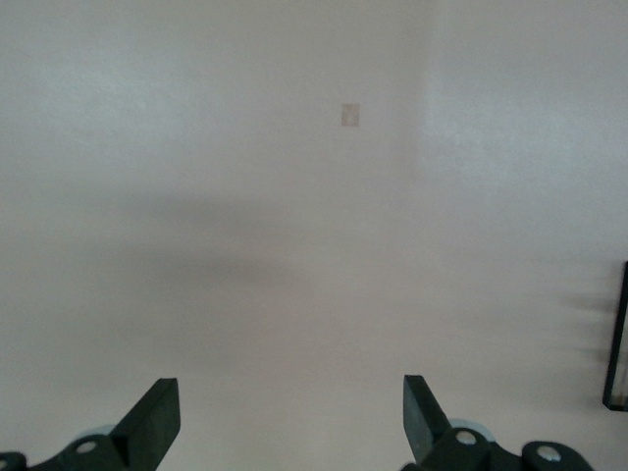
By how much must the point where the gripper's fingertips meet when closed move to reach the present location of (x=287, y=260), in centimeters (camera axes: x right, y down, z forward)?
(-3.4, -3.2, 39.8)

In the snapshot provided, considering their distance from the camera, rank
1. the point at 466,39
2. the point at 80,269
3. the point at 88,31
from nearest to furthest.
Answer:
the point at 466,39 < the point at 88,31 < the point at 80,269

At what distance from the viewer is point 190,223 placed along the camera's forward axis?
564 millimetres

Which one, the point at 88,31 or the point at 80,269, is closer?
the point at 88,31

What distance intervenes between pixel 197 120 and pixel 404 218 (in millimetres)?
323

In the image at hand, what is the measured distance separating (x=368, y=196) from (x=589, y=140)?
297 mm

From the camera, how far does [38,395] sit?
2.118 ft

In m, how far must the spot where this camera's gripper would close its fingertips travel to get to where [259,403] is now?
0.50

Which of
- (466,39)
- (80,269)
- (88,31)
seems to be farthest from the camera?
(80,269)

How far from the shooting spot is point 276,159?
535mm

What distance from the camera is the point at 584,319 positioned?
0.54 metres

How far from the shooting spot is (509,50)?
48.3cm

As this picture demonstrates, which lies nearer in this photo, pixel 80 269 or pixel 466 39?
pixel 466 39

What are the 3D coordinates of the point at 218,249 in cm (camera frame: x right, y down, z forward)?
(-14.7, 1.5, 56.8)

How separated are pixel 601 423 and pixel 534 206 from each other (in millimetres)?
351

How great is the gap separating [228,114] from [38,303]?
0.44m

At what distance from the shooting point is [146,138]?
1.790 ft

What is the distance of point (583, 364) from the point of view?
1.816ft

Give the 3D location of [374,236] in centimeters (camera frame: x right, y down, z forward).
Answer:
(8.2, -0.4, 54.4)

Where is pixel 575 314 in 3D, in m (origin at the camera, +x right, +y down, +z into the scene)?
(0.371, 0.107, 0.541)

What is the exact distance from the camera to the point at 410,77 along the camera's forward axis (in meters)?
0.50

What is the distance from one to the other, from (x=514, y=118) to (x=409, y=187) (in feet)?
0.53

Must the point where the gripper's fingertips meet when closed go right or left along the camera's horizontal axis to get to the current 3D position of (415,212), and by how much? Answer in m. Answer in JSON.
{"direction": "right", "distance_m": 0.148}

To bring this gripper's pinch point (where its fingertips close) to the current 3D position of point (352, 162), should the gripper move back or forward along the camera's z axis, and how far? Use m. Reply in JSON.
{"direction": "forward", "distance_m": 0.363}

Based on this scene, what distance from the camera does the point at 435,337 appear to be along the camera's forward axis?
1.854 ft

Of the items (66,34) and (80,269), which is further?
(80,269)

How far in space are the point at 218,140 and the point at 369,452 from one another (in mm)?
540
